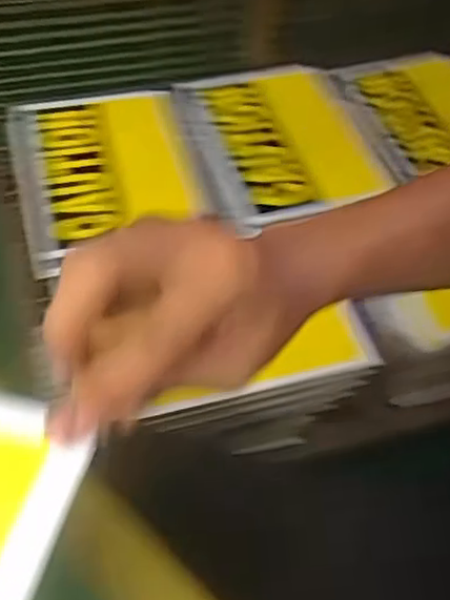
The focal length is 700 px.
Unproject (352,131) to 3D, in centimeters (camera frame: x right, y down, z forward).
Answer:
(22.4, -29.7, 122.5)

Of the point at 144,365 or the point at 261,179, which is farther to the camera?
the point at 261,179

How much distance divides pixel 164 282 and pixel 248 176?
2.857 ft

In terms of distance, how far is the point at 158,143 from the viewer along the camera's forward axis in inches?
45.10

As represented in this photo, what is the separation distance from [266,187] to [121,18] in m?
0.360

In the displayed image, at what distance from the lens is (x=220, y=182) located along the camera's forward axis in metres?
1.100

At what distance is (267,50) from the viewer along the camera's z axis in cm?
124.2

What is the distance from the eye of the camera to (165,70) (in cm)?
120.1

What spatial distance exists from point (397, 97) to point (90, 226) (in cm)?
65.8

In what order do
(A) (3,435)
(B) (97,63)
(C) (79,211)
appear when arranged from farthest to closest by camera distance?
(B) (97,63), (C) (79,211), (A) (3,435)

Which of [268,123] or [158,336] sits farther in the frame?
[268,123]

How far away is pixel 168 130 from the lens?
1.162m

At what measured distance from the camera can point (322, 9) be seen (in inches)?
52.16

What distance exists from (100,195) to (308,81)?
0.473m

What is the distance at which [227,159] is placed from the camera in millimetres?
1125

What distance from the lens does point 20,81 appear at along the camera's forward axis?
1.120 metres

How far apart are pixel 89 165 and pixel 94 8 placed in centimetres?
24.5

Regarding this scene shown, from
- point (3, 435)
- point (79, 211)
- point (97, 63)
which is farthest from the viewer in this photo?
point (97, 63)

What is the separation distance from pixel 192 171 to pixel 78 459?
0.908 metres

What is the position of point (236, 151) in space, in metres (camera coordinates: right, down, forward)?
(0.018, -0.244, 1.141)

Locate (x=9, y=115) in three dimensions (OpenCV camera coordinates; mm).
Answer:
(-364, -314, 1159)

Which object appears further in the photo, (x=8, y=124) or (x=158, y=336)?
(x=8, y=124)

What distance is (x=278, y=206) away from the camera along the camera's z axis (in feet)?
3.548
